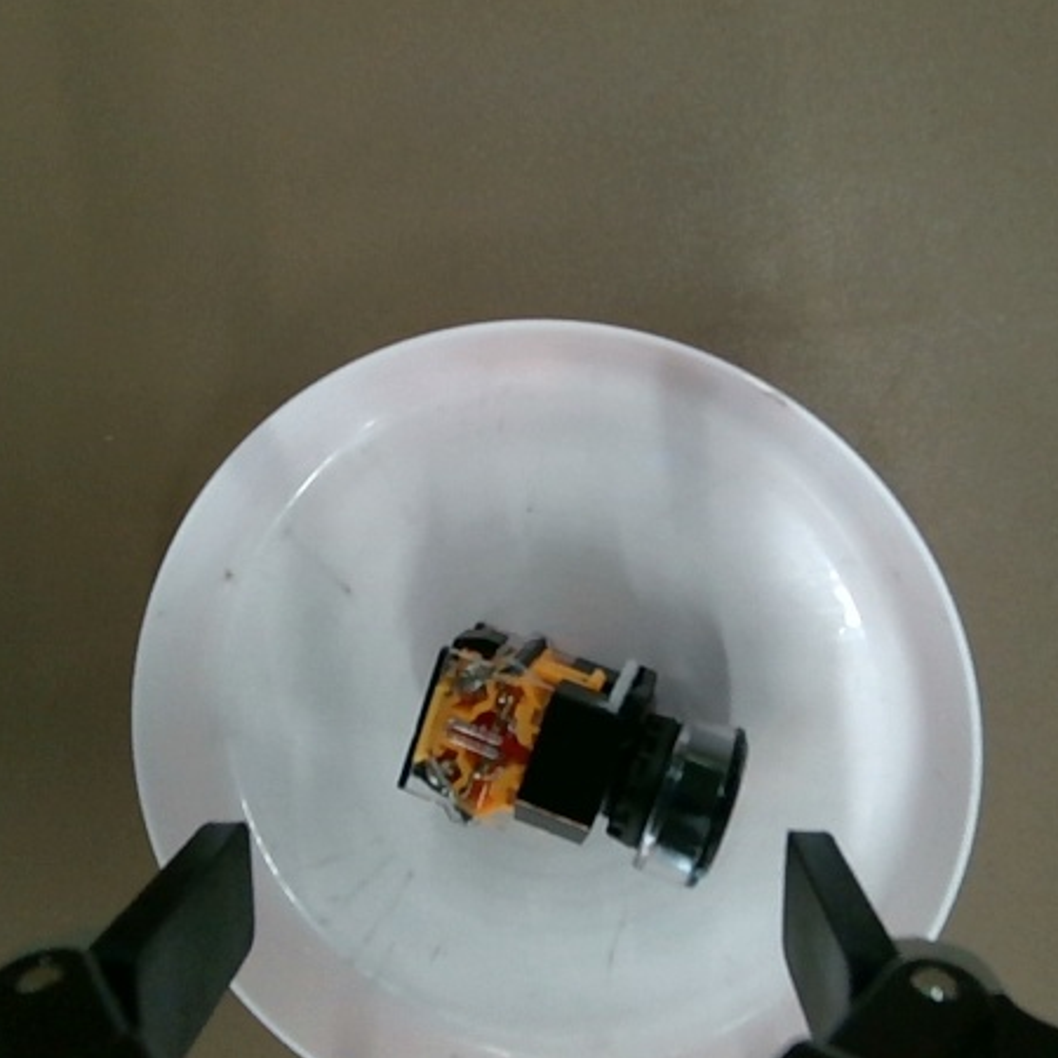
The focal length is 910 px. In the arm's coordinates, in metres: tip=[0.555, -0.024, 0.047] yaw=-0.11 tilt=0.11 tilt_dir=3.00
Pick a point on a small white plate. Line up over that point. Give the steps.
Small white plate: pixel (598, 487)
Where the gripper would land: (533, 832)
Offset right in the picture ≈ 0.009 m
Offset up in the picture ≈ 0.062 m
Picture right, in the arm's axes = (cos(yaw), sin(yaw)) = (cos(-0.11), sin(-0.11)) = (0.994, -0.110)
Picture up, in the arm's axes = (-sin(yaw), cos(yaw)) = (0.110, 0.994)
Move = offset right × picture right + offset up × picture up = 0.009 × (0.994, -0.110) + 0.062 × (0.110, 0.994) = (0.016, 0.061) m
New position = tip + move = (0.555, -0.024) + (0.016, 0.061) = (0.571, 0.037) m
Distance to move = √(0.016² + 0.061²) = 0.063 m
Lined up already (within 0.02 m)? 0.063 ≥ 0.02, so no
